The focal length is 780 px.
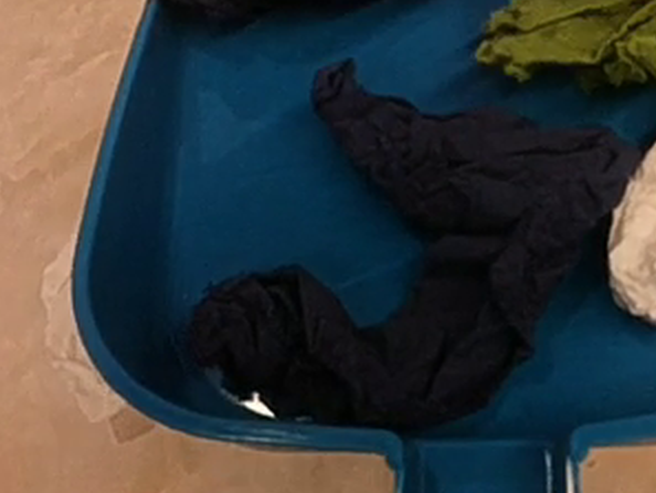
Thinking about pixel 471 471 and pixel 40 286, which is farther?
pixel 40 286

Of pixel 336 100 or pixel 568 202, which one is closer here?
pixel 568 202

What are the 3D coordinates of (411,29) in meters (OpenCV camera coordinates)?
(0.015, -0.041, 0.143)

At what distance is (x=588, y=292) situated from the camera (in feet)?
0.38

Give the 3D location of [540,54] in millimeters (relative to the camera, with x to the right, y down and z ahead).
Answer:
(36, -34, 130)

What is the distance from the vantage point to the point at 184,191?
135mm

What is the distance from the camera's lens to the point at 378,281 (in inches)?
4.82

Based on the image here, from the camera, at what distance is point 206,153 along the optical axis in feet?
0.45

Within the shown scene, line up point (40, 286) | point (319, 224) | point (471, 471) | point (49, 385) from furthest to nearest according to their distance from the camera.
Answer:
1. point (40, 286)
2. point (49, 385)
3. point (319, 224)
4. point (471, 471)

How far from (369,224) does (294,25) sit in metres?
0.05

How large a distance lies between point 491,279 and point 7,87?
29.6cm

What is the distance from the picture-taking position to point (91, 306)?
101mm

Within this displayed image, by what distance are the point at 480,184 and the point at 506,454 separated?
0.159 feet

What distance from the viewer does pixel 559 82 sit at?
132mm

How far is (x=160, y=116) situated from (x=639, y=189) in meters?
0.08

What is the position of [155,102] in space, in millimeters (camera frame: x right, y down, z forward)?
(-31, -25, 134)

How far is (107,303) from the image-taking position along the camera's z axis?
0.347 feet

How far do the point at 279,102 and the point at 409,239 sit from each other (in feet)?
0.12

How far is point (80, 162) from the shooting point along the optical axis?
0.980 feet

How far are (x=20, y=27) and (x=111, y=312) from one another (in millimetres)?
309

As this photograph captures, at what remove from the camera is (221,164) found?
5.38 inches

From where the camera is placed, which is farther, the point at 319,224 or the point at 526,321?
the point at 319,224

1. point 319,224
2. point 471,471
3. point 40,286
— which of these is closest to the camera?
point 471,471
